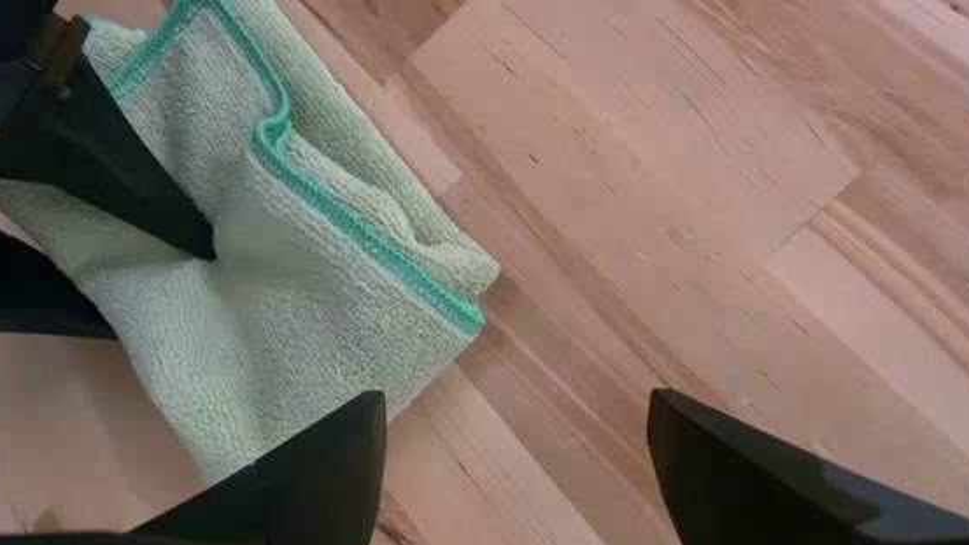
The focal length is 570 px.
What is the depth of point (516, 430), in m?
0.181
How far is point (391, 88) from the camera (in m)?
0.214
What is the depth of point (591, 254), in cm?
18.3
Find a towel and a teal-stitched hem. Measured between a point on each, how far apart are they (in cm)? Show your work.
Towel: at (328, 312), depth ~ 18.0 cm
Teal-stitched hem: at (461, 309), depth ~ 17.6 cm
Gap across the image ~ 4.2 cm
Depth gap = 18.0 - 17.6 = 0.4 cm
Straight-line distance = sqrt(gap across the image**2 + depth gap**2) = sqrt(4.2**2 + 0.4**2) = 4.2 cm
